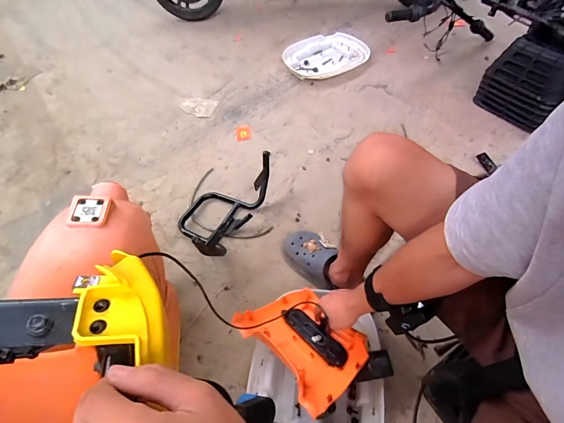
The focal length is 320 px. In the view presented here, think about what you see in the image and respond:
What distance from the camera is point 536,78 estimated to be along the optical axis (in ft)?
3.18

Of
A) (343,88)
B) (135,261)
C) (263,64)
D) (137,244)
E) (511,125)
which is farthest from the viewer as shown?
(263,64)

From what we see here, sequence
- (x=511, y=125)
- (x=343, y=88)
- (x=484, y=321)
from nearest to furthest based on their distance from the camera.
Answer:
(x=484, y=321)
(x=511, y=125)
(x=343, y=88)

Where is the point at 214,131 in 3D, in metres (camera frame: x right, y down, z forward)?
(-0.242, -0.289, 1.166)

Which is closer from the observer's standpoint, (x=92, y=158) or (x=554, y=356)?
(x=554, y=356)

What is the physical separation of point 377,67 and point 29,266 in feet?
4.42

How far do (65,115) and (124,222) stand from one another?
3.401ft

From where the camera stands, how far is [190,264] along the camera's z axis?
0.88m

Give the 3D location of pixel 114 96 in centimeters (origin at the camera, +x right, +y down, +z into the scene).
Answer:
(-67.9, -46.9, 132.7)

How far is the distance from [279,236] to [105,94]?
100.3 cm

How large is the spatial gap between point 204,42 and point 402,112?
98.1 centimetres

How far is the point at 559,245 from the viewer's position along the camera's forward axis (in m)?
0.22

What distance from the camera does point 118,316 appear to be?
0.806 ft

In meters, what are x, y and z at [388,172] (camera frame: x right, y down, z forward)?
(0.142, -0.051, 0.418)

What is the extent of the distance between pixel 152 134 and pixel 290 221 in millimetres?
650

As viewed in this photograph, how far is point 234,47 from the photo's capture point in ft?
4.95

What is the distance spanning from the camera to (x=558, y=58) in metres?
0.91

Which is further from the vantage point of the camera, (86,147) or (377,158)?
(86,147)

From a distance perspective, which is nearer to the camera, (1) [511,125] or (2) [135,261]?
(2) [135,261]

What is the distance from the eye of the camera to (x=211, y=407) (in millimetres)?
199

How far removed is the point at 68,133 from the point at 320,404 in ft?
4.12

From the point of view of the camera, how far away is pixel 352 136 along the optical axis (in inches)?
43.16

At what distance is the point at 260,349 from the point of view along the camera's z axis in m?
0.72
